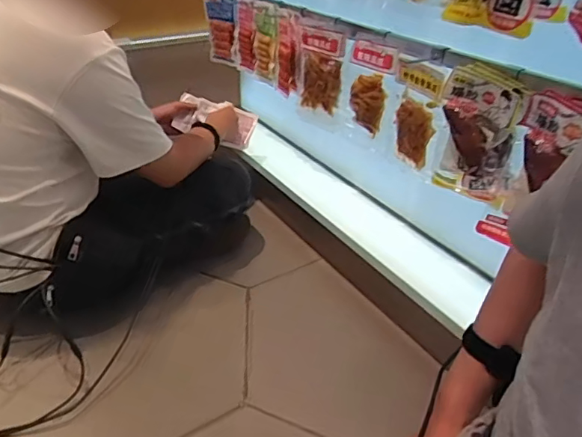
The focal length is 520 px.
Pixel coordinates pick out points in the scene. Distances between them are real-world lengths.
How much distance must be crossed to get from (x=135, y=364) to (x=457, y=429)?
1.915 feet

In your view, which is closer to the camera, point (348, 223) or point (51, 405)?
point (51, 405)

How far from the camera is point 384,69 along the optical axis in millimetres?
1083

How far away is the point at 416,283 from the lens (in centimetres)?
106.6

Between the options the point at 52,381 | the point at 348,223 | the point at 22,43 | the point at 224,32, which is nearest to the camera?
the point at 22,43

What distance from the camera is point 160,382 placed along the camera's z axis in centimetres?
88.9

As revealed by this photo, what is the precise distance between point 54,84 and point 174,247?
0.39 meters

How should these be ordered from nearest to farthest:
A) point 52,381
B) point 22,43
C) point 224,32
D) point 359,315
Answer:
point 22,43, point 52,381, point 359,315, point 224,32

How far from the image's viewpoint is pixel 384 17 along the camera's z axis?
108.6 cm

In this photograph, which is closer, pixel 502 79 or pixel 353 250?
pixel 502 79

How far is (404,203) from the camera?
3.889 feet

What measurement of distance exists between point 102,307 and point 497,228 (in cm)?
71.1

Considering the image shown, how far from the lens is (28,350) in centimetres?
95.5

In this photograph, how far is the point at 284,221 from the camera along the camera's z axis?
1.31 m

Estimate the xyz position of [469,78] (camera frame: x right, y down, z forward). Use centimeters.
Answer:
(29.7, -23.2, 85.9)

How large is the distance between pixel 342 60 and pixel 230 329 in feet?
2.16

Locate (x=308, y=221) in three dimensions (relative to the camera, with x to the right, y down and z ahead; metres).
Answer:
(0.043, 0.006, 1.258)

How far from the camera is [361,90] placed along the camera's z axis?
115.5 centimetres

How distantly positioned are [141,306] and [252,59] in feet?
2.79

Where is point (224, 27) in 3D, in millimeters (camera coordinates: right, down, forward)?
(-207, -592, 1599)

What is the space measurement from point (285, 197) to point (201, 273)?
0.33 metres

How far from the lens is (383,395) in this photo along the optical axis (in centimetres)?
88.6

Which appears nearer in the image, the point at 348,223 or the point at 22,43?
the point at 22,43
